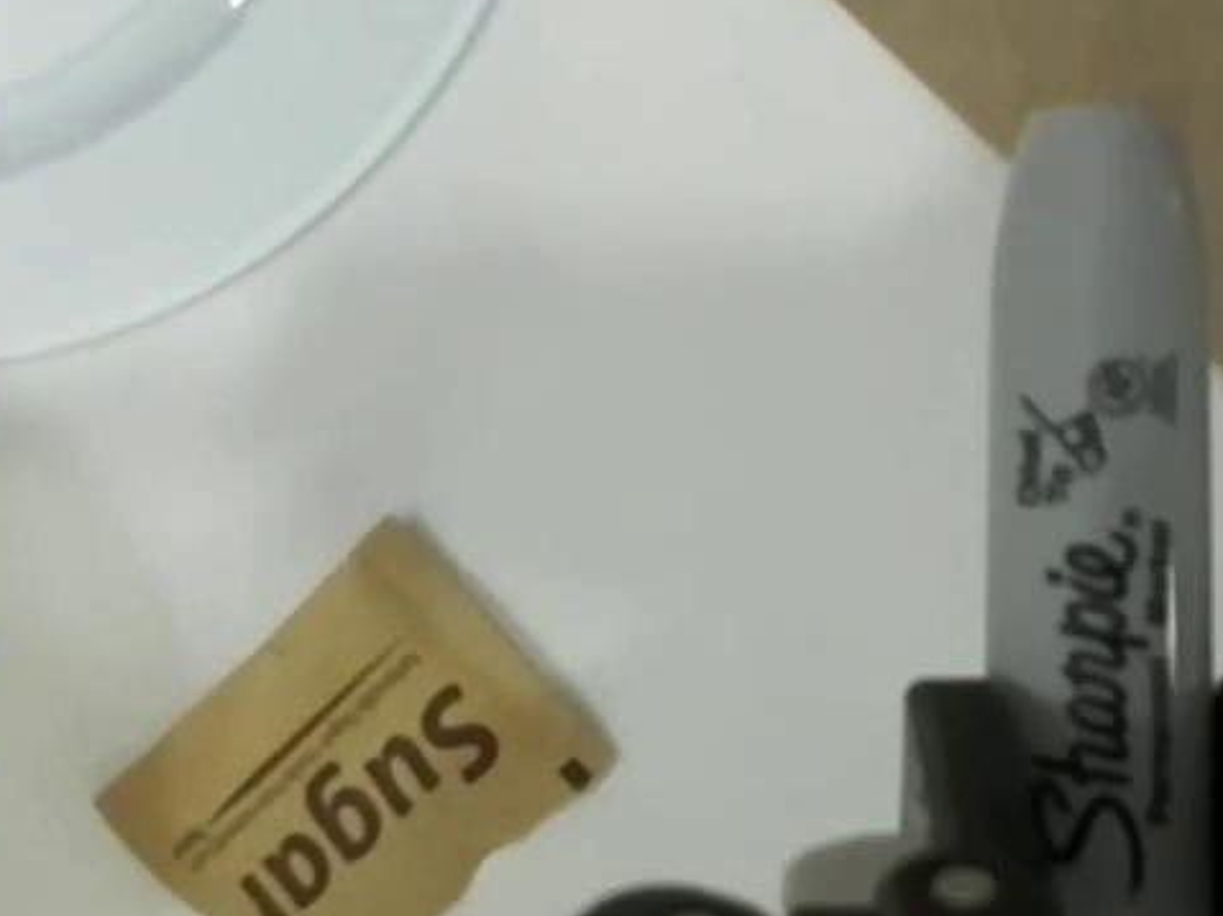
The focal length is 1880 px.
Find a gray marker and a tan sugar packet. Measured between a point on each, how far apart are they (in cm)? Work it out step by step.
Gray marker: pixel (1104, 277), depth ≈ 17.0 cm
Tan sugar packet: pixel (387, 750), depth ≈ 26.7 cm
Gap across the image ≈ 9.8 cm
Depth gap = 26.7 − 17.0 = 9.7 cm
Straight-line distance = √(gap across the image² + depth gap²) = √(9.8² + 9.7²) = 13.8 cm
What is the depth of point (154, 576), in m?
0.264
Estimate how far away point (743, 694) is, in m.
0.270
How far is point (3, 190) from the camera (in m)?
0.249
